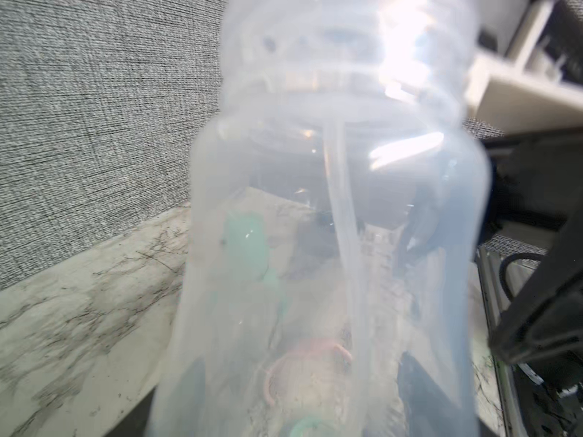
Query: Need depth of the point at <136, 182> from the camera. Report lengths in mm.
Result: 539
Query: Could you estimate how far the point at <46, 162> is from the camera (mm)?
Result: 407
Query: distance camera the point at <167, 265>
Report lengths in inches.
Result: 17
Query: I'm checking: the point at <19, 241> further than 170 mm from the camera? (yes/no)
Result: yes
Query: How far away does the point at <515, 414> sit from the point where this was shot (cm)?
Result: 30
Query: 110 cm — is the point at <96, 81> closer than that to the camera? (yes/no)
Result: yes
